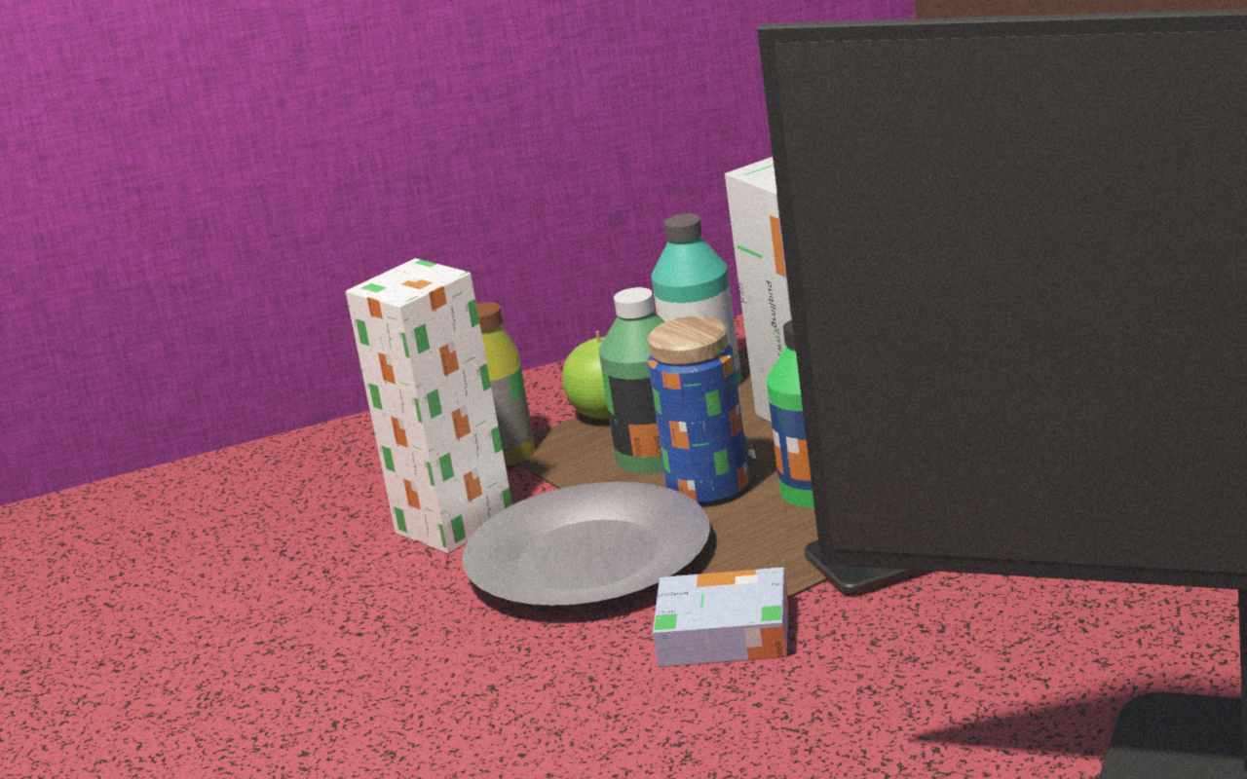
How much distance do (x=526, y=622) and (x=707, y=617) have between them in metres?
0.153

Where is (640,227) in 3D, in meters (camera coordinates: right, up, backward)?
(0.017, 0.158, -2.264)

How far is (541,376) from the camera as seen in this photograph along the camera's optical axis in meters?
2.054

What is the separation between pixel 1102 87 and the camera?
1205 mm

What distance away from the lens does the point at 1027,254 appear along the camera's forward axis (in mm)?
1262

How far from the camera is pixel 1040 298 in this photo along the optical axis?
1.270m

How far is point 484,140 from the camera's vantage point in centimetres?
218.3

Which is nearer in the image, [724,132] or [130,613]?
[130,613]

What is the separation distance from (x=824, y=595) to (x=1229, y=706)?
0.316 m

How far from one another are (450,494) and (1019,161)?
65.8 centimetres

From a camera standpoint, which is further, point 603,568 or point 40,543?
point 40,543

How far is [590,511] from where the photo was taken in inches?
70.26

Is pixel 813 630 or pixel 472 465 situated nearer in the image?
pixel 813 630

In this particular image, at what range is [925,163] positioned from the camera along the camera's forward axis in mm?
1259

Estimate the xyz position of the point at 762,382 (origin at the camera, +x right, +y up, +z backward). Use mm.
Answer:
(113, 6, -1888)

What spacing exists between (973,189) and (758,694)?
0.429 m

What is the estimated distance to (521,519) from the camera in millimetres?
1780
